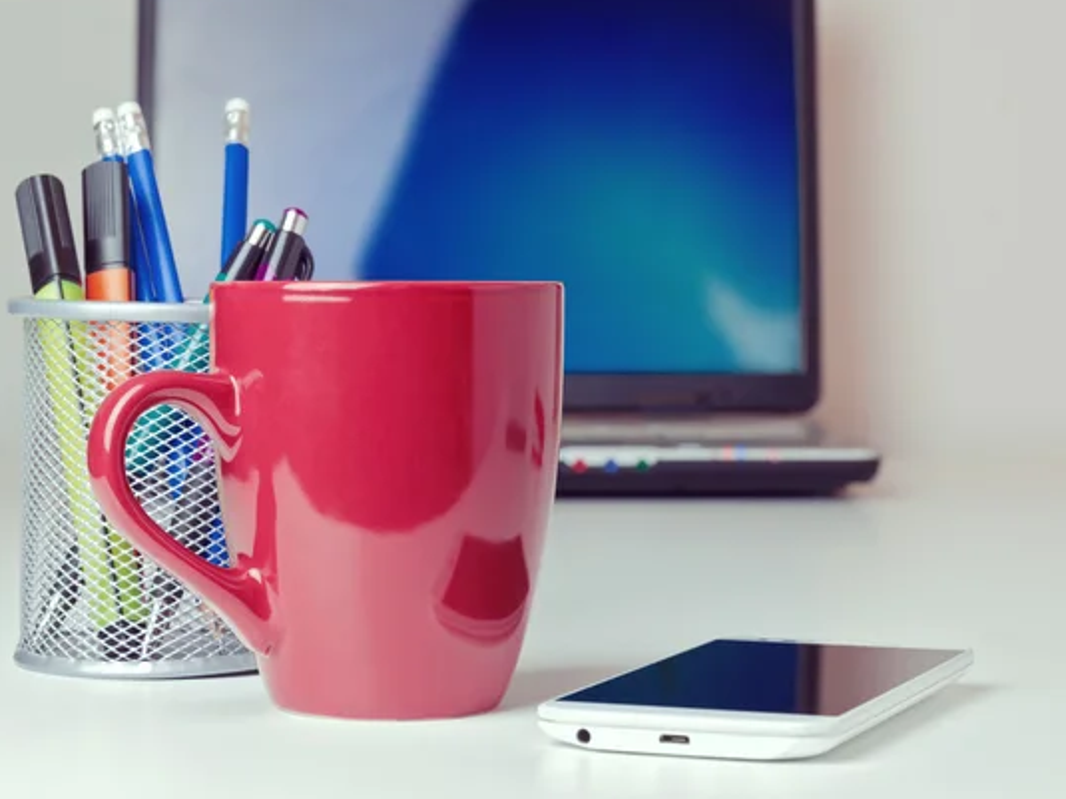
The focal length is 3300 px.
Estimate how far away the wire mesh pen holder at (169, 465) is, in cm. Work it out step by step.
Edges: (129, 303), (136, 679)
Actual size across the view ≈ 9.6 cm
Apparent size = √((136 − 129)² + (679 − 303)²) = 376 px
Depth = focal length × actual size ÷ apparent size = 3300 × 9.6 ÷ 376 = 84.3 cm
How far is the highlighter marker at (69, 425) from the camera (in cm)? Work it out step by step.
Edges: (31, 177), (125, 654)
Actual size across the view ≈ 12.5 cm
Apparent size = √((125 − 31)² + (654 − 177)²) = 486 px
Depth = focal length × actual size ÷ apparent size = 3300 × 12.5 ÷ 486 = 84.9 cm
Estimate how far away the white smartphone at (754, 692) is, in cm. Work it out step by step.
Edges: (548, 700), (921, 700)
Actual size across the view ≈ 8.5 cm
Apparent size = 921 − 548 = 373 px
Depth = focal length × actual size ÷ apparent size = 3300 × 8.5 ÷ 373 = 75.2 cm
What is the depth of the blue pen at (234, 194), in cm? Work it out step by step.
Edges: (234, 98), (229, 264)
Actual size across the view ≈ 4.6 cm
Apparent size = √((234 − 229)² + (264 − 98)²) = 166 px
Depth = focal length × actual size ÷ apparent size = 3300 × 4.6 ÷ 166 = 91.4 cm
